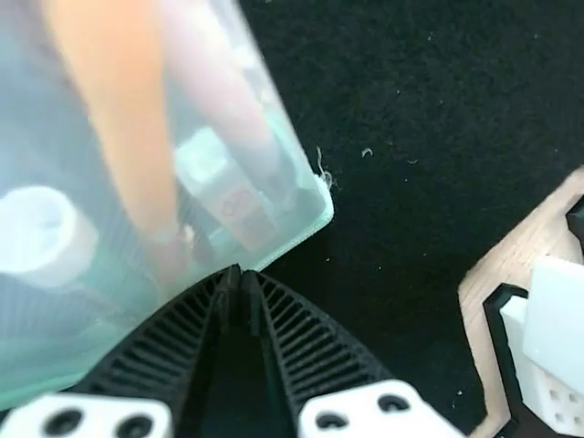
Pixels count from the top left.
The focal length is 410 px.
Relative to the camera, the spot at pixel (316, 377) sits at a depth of 0.088 metres.
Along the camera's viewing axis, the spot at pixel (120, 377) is 0.084 metres out.
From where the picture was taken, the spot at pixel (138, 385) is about 0.083 metres away.
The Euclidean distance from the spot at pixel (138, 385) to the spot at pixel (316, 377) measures 0.036 metres.
